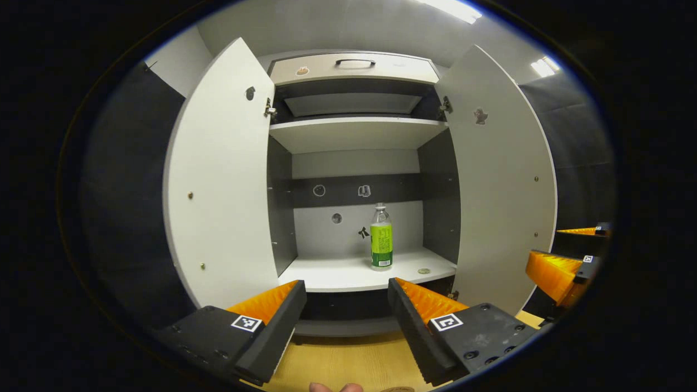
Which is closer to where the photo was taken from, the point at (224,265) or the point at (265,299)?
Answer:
Pretty sure it's the point at (265,299).
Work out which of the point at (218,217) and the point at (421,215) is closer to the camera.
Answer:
Looks like the point at (218,217).
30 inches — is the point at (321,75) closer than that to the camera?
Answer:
yes
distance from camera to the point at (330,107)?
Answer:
Around 22.8 inches.
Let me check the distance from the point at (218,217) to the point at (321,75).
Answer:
Just about 17.9 inches.
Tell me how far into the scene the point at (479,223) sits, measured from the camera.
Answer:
The depth is 11.6 inches.
